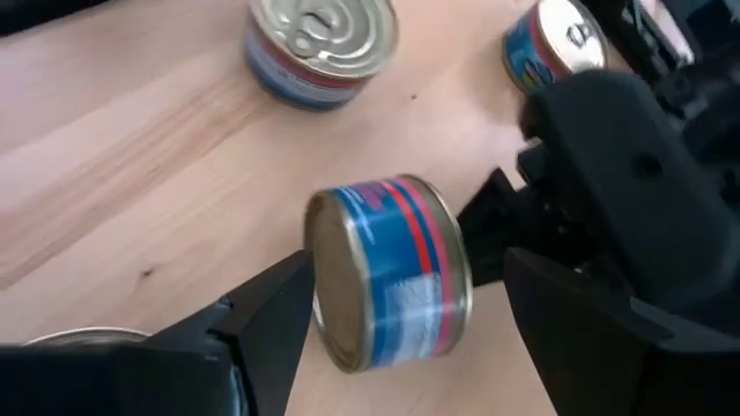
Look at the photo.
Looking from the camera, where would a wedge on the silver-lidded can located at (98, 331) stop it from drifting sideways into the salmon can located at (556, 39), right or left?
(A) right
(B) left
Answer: (A)
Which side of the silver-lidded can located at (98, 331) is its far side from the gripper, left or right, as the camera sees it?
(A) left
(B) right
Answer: (A)
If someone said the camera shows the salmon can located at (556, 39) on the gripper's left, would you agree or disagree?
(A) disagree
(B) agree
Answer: (A)
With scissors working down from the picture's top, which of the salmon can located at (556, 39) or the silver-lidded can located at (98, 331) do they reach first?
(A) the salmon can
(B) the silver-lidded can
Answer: (A)
